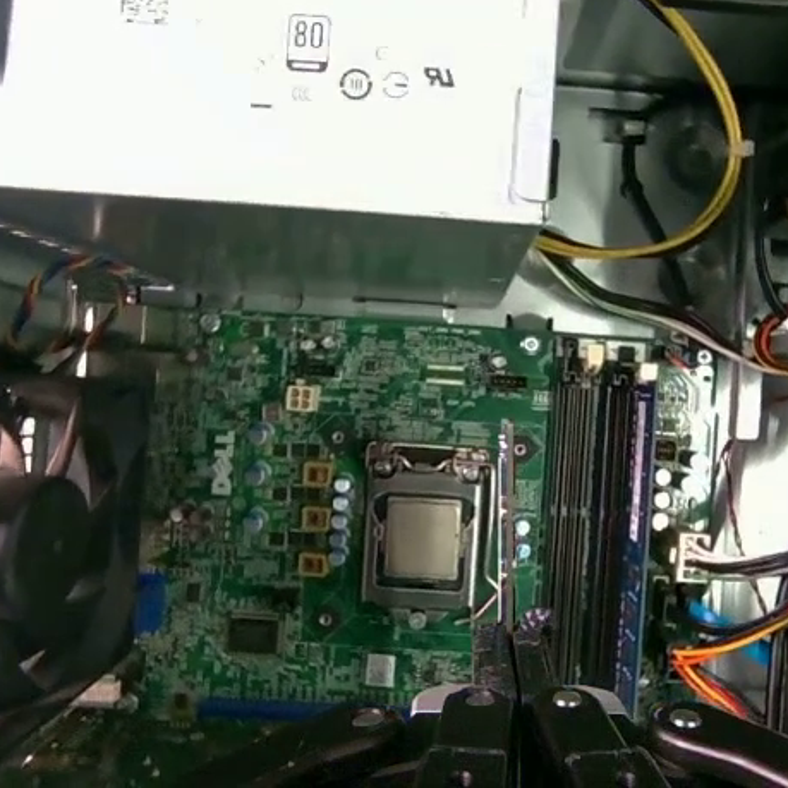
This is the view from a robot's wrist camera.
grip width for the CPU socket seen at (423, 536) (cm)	4
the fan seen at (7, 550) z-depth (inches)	6
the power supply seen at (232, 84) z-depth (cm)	14
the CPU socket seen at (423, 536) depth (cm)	27
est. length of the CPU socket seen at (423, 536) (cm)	7
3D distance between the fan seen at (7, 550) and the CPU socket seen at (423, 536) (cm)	15
